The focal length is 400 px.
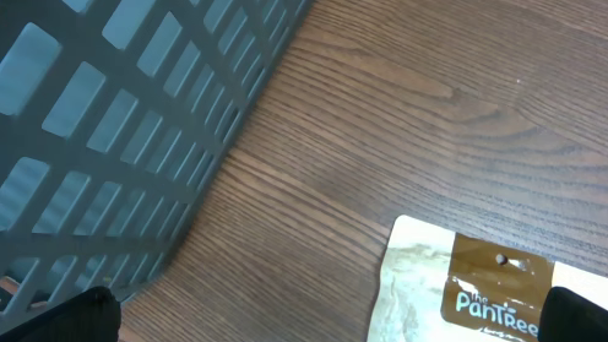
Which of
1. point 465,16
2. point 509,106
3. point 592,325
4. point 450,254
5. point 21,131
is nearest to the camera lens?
point 592,325

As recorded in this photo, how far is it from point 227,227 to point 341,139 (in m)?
0.112

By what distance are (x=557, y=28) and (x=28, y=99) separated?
351 mm

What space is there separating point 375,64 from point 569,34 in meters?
0.155

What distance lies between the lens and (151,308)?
0.309 meters

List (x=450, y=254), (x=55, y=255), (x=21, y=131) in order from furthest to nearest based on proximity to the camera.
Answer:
(x=450, y=254) > (x=55, y=255) > (x=21, y=131)

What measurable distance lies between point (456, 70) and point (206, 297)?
26.3 centimetres

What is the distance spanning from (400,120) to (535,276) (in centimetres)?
14.6

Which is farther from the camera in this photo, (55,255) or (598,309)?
(55,255)

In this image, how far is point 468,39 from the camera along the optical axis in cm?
31.5

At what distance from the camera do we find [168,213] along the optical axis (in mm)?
257

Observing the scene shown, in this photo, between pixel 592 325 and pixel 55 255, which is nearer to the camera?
pixel 592 325

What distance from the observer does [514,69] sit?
30.4cm

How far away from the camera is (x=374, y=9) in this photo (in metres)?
0.333

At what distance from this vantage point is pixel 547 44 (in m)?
0.304

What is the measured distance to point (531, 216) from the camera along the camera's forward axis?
27.9cm

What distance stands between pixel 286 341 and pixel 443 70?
24.0 cm

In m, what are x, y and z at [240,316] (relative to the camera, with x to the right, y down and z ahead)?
(-0.046, 0.108, 0.297)

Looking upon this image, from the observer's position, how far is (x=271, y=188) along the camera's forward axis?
1.030 feet

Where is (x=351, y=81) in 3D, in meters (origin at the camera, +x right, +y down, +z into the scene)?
(0.039, -0.073, 0.323)

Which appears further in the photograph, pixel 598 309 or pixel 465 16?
pixel 465 16

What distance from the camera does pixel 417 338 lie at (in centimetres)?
25.6

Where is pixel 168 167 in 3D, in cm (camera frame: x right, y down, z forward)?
(-7.5, -0.2, 22.4)
